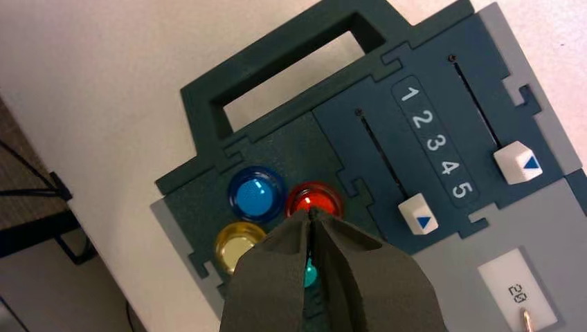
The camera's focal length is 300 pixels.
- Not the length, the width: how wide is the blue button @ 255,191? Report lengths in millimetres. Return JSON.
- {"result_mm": 20}
